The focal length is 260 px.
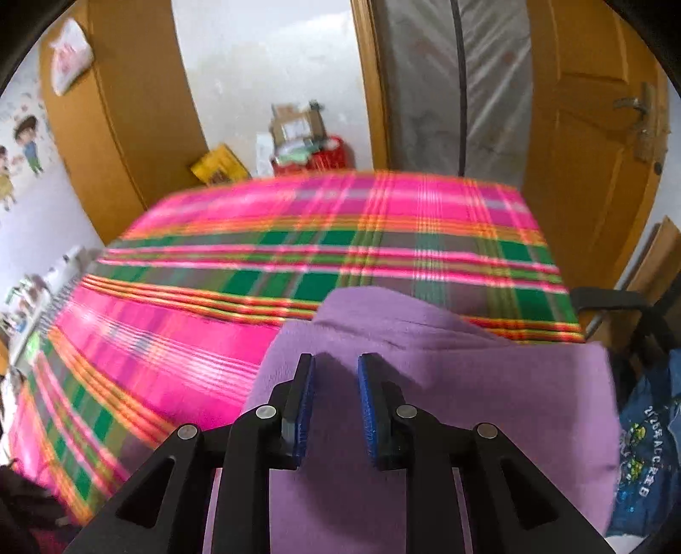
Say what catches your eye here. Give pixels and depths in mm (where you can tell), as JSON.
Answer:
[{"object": "red bag", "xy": [330, 157], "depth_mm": 973}, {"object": "plastic-wrapped panel", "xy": [451, 85], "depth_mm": 918}, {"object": "purple garment", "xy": [468, 384], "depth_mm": 105}, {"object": "blue printed bag", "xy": [647, 448]}, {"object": "plaid cover", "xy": [256, 264], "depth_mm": 269}]

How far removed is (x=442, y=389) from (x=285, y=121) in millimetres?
1192

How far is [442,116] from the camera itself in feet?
3.479

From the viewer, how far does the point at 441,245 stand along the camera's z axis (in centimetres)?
25.0

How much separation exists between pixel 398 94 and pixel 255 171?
2.865 feet

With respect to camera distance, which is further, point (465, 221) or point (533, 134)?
point (533, 134)

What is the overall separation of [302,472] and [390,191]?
34.4 centimetres

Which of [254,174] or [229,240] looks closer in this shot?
[229,240]

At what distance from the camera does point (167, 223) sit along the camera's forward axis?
411mm

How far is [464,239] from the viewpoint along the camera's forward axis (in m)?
0.253

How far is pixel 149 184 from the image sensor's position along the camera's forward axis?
36.38 inches

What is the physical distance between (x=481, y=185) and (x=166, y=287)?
46.1cm

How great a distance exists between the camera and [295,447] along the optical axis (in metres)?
0.067

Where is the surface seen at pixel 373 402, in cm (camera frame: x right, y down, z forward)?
(1.1, 3.7, 8.3)

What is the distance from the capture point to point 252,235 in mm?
313

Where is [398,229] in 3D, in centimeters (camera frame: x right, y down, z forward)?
(6.4, -7.0, 27.9)

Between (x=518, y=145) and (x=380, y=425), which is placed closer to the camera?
(x=380, y=425)

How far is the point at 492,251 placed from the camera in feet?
0.766
